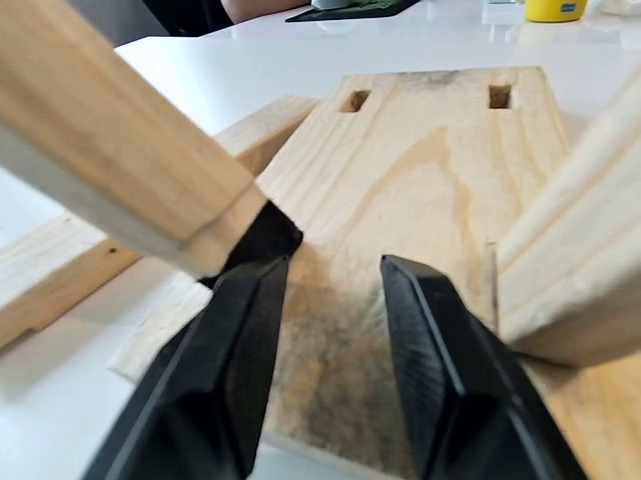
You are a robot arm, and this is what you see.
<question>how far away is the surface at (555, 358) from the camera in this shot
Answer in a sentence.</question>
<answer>The photo places the surface at (555, 358) at a depth of 7.7 centimetres.</answer>
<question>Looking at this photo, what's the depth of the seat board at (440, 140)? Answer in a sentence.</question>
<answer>The estimated depth of the seat board at (440, 140) from the camera is 15.2 centimetres.</answer>
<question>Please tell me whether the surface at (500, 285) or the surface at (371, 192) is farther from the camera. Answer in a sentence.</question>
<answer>Of the surface at (500, 285) and the surface at (371, 192), the one with the larger depth is the surface at (371, 192).</answer>
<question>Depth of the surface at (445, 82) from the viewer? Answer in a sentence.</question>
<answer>From the viewpoint of this photo, the surface at (445, 82) is 19.3 centimetres away.</answer>
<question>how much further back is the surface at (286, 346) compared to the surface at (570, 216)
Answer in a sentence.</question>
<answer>The depth of the surface at (286, 346) exceeds that of the surface at (570, 216) by 2.7 centimetres.</answer>
